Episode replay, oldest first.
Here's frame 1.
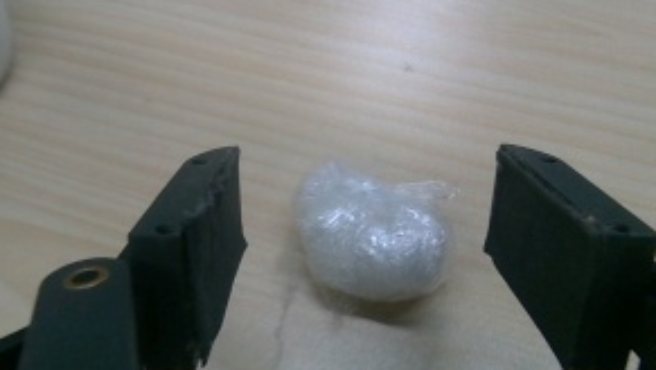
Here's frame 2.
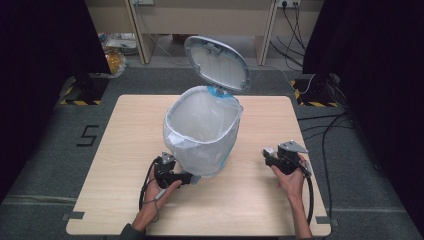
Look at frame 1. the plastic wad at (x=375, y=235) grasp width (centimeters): 4
